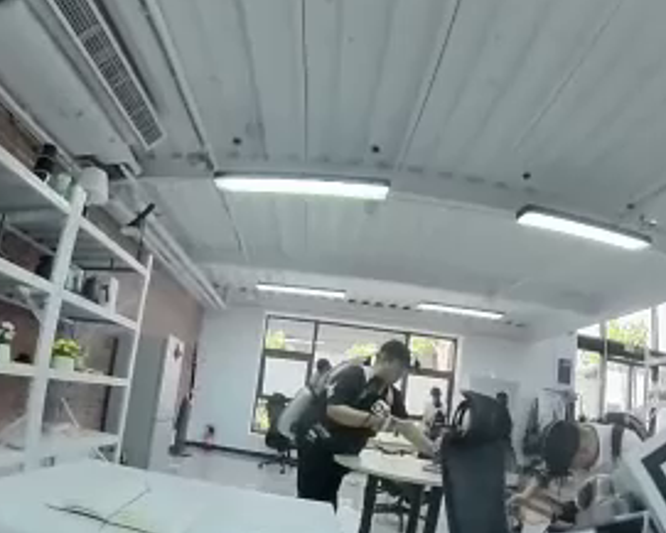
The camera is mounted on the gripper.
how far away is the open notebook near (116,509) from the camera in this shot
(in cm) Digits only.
55
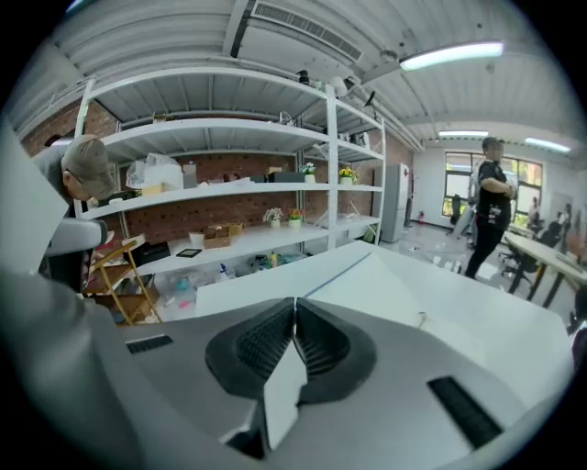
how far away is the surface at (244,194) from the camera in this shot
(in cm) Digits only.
144
